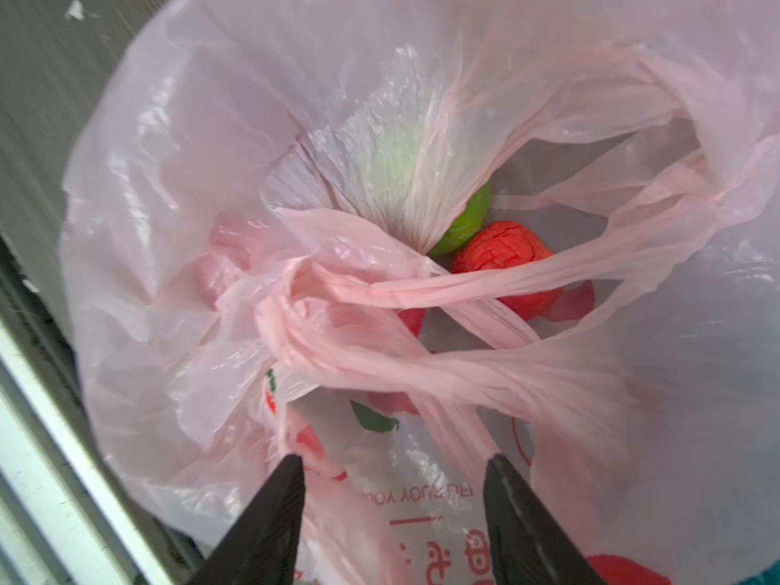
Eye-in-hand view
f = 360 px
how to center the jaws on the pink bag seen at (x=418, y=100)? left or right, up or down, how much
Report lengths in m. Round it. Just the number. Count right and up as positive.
(0.00, 0.08)
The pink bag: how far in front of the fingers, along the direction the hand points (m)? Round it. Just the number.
0.07
